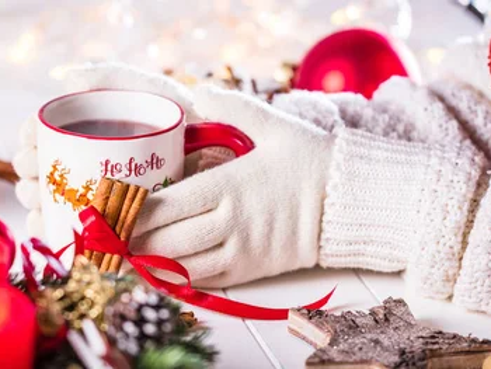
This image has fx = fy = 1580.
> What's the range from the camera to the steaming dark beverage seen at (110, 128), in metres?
0.909 metres.
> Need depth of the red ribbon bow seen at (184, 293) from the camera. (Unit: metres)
0.874 metres.
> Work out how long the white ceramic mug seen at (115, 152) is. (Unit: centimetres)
11.4 centimetres.
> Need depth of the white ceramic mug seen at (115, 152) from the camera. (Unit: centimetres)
85.6 centimetres.
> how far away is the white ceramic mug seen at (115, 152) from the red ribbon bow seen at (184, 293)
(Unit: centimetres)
8.9 centimetres.
